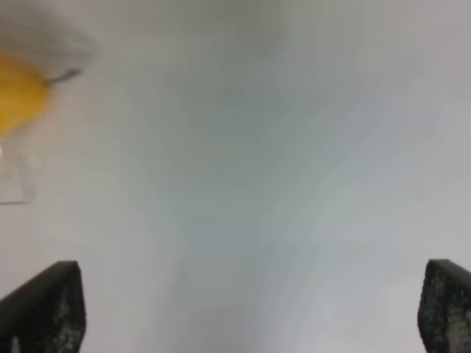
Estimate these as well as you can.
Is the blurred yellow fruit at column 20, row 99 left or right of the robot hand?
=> Left
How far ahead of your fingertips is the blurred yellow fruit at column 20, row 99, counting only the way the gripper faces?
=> About 169 millimeters
